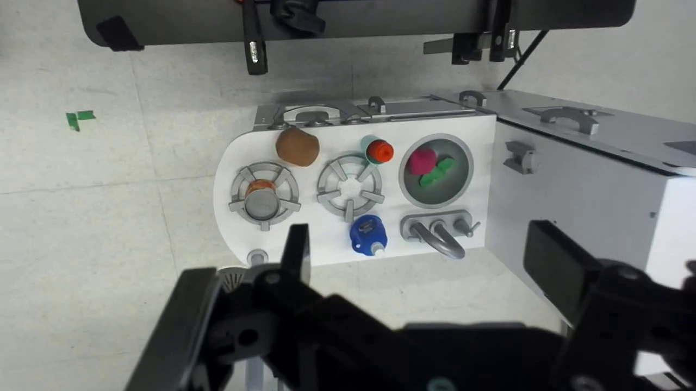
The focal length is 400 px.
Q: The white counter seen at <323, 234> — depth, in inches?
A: 33.2 inches.
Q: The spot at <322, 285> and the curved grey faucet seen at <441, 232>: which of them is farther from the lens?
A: The spot at <322, 285>.
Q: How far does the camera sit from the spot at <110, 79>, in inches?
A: 42.6 inches.
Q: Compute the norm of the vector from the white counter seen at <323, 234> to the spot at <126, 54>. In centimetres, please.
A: 74.5 centimetres.
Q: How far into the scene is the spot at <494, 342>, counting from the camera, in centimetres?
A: 9.1 centimetres.
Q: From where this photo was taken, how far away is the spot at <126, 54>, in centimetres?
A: 106.8 centimetres.
